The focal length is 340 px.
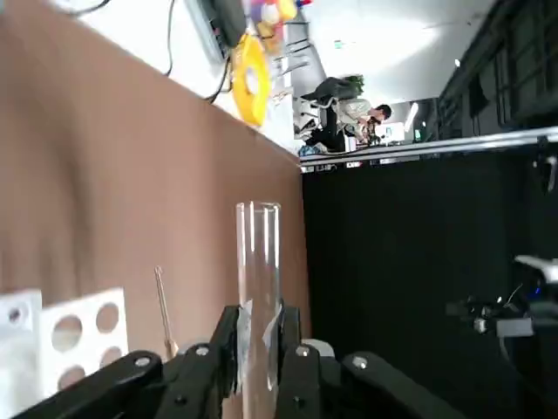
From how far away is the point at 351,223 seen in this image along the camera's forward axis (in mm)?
1335

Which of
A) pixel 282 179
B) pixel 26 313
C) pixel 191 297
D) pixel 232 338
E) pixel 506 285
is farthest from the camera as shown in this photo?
pixel 506 285

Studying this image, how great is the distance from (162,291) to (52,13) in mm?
334

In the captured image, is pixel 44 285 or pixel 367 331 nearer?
pixel 44 285

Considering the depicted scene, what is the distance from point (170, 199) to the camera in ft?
1.62

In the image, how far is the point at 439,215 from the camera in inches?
48.92

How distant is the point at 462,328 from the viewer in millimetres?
1218

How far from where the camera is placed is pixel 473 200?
3.968ft

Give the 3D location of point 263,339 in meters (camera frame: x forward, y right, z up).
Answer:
(0.139, -0.007, -0.051)

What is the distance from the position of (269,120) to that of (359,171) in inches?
18.88

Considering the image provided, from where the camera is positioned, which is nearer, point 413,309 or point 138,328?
point 138,328

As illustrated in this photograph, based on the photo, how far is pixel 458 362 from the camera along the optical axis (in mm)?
1222

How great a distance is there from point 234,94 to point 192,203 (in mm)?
328

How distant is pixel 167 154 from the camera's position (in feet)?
1.63

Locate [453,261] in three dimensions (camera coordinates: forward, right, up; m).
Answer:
(1.227, 0.632, -0.172)

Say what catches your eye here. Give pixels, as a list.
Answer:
- clear glass test tube (259, 288)
- person (353, 113)

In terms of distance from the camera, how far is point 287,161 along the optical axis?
46.25 inches

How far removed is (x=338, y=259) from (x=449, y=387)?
1.997 feet
